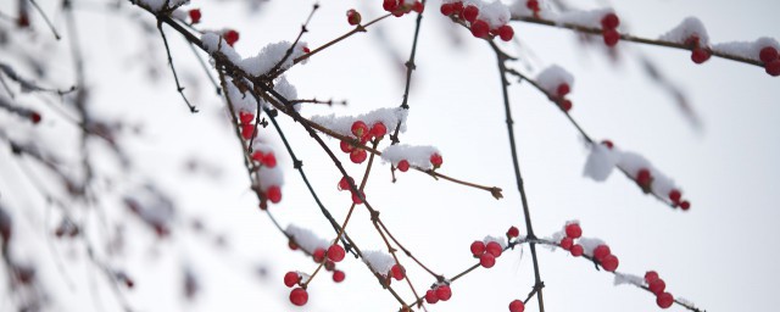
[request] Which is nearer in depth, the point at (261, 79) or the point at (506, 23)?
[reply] Between the point at (261, 79) and the point at (506, 23), the one that comes first in depth is the point at (261, 79).
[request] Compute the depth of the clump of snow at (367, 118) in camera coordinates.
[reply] The picture puts the clump of snow at (367, 118) at a depth of 23.2 centimetres.
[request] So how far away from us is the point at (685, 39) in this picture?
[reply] The point at (685, 39) appears at a camera distance of 21.0 centimetres.
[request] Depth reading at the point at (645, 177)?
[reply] The point at (645, 177) has a depth from the camera of 19.2 centimetres.
